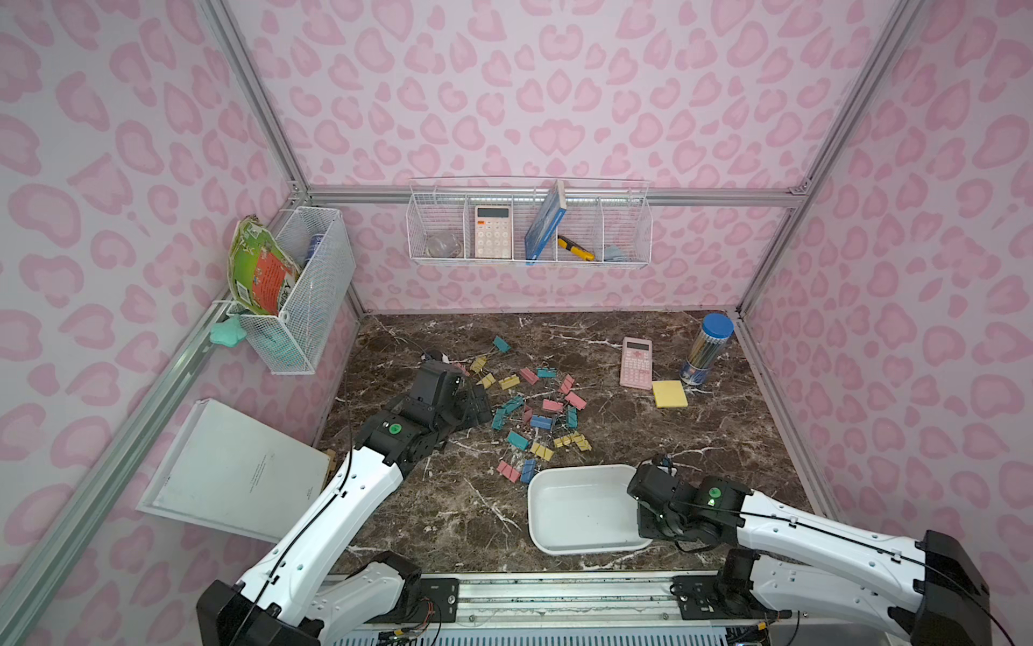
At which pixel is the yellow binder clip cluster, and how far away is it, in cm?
(579, 439), 91.5 cm
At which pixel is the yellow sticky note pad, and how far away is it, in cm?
(667, 394), 103.6 cm
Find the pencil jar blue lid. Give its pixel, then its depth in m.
(717, 329), 0.912 m
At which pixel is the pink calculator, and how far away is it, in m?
(636, 364), 1.081 m
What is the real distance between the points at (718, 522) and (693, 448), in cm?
43.1
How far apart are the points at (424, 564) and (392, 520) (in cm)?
11.6
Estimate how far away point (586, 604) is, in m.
0.747
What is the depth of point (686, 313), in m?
1.231
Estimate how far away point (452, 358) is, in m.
1.126
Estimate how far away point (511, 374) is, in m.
1.082
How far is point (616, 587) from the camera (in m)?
0.770
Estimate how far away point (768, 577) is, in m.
0.617
